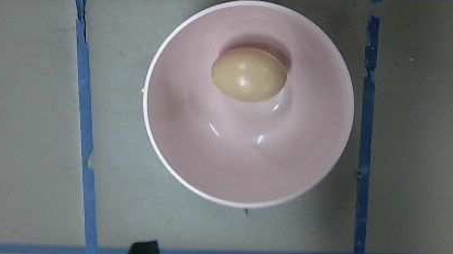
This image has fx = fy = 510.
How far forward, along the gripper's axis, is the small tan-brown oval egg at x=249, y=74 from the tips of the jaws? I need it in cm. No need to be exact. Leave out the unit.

23

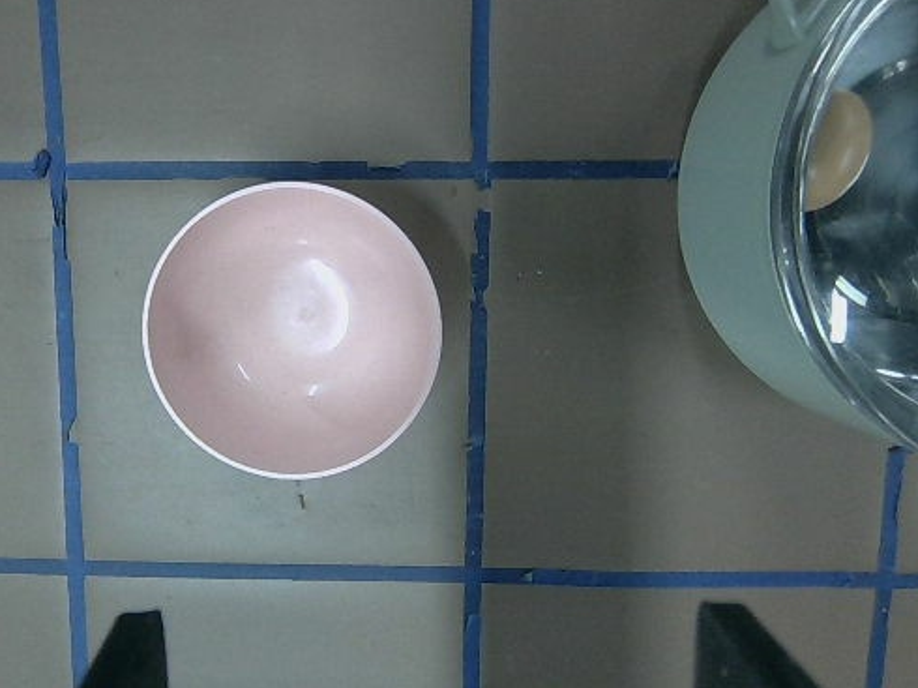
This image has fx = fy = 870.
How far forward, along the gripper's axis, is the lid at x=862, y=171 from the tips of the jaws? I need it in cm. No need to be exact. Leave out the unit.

29

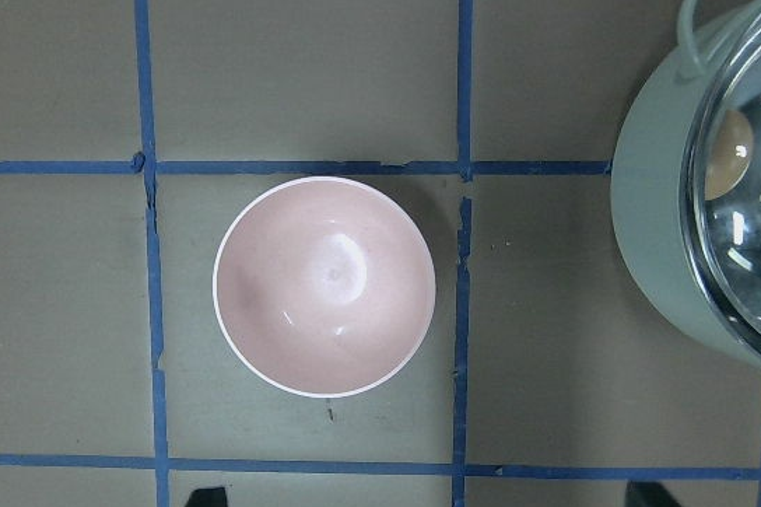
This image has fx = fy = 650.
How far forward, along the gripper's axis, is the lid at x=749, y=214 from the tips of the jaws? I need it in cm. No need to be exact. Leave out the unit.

29

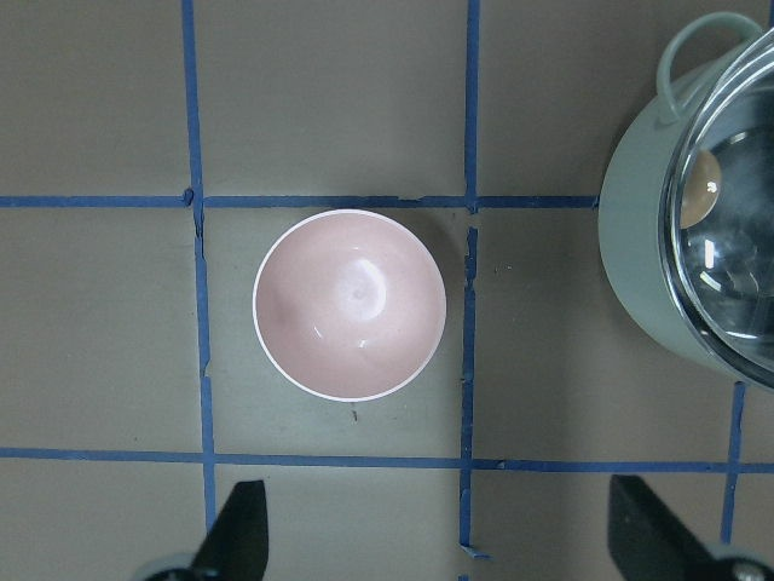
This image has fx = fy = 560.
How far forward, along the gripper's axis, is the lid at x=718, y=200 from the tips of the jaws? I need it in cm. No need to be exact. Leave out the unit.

29

